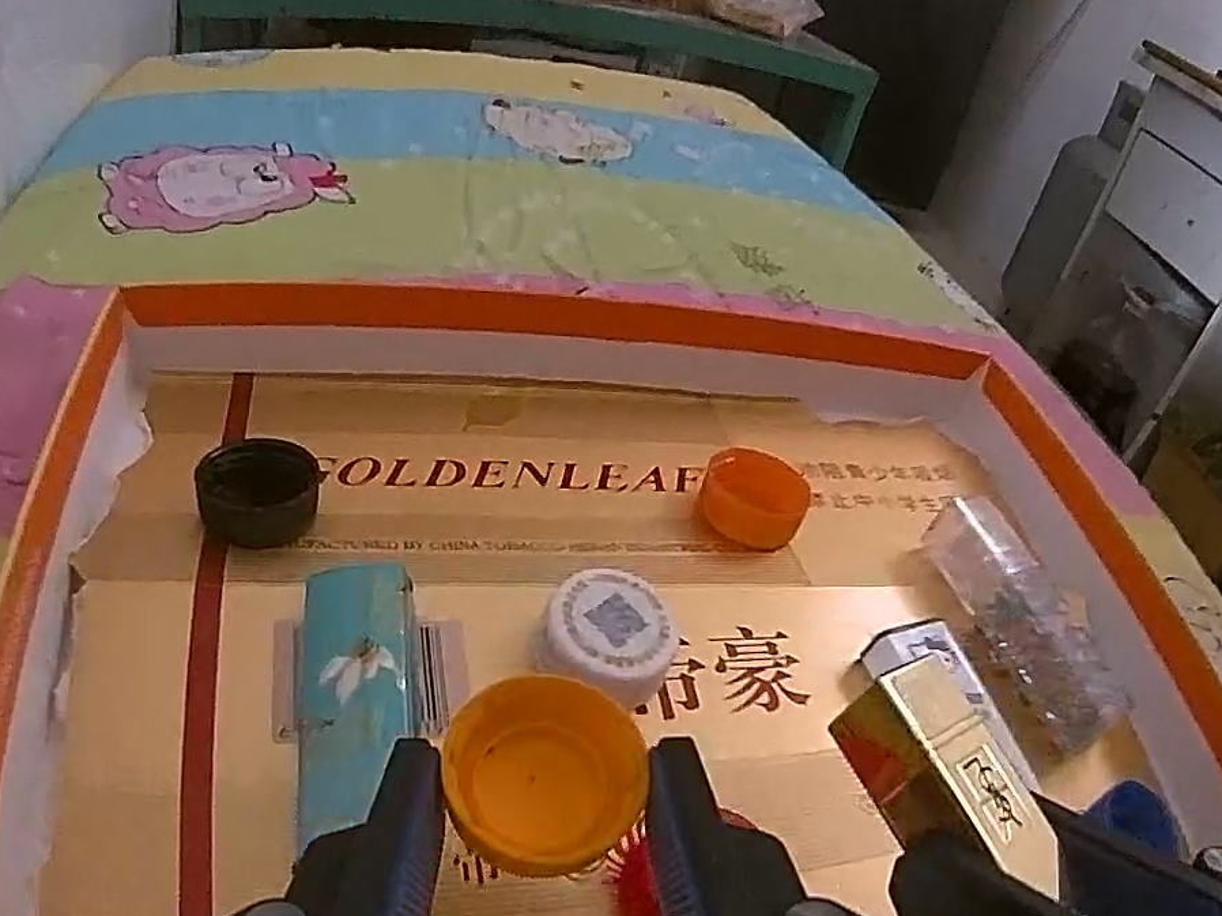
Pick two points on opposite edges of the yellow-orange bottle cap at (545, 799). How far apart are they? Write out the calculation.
Actual size: about 3.0 cm
Edge pixels: (545, 673), (545, 877)
Size in pixels = 877 - 673 = 204 px
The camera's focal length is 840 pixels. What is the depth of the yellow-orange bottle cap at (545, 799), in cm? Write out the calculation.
Depth = focal length * actual size / size in pixels = 840 * 3.0 / 204 = 12.4 cm
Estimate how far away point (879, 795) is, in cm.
13.5
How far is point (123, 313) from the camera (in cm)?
20.7
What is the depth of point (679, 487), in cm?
23.5
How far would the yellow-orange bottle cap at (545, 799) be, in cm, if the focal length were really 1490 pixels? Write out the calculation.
Depth = focal length * actual size / size in pixels = 1490 * 3.0 / 204 = 21.9 cm
